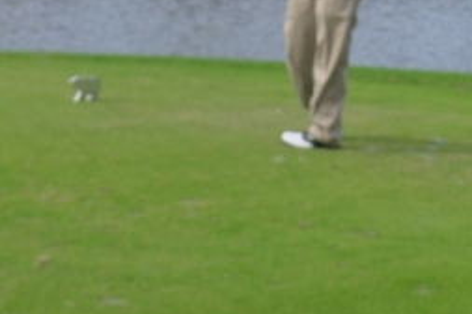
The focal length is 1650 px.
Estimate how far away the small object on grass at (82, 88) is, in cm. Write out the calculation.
Endpoints: (67, 81), (100, 81)
Actual span ≈ 20.8 cm
Apparent span = 100 − 67 = 33 px
Depth = focal length × actual span / apparent span = 1650 × 20.8 / 33 = 1040.0 cm
